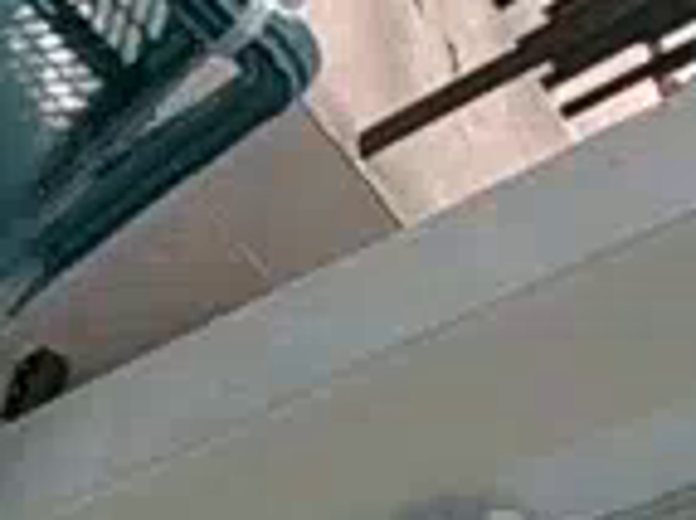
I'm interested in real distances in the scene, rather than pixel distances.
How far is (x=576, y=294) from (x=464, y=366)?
0.102 feet

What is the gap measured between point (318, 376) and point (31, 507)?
3.57 inches

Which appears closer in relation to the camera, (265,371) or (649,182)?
(649,182)

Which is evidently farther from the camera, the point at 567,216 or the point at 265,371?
the point at 265,371

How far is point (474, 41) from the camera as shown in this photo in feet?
6.77

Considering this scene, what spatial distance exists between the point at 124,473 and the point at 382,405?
71mm

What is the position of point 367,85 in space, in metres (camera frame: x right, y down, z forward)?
(0.023, -0.215, 1.278)

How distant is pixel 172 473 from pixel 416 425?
6.2 centimetres

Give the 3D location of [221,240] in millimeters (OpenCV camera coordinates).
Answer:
(-138, -22, 1144)

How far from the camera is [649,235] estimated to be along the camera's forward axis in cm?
22.2

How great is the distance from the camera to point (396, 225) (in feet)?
3.73

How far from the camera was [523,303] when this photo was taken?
233mm

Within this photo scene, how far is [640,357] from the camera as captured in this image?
239 mm

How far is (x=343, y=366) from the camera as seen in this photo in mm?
249

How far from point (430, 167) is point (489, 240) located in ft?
3.59

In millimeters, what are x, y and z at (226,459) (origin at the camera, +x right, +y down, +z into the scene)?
(-30, 48, 263)

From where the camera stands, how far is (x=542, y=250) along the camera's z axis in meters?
0.24

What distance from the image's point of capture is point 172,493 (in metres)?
0.27

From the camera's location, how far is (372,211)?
1.13 m

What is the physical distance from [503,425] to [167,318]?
0.99 m
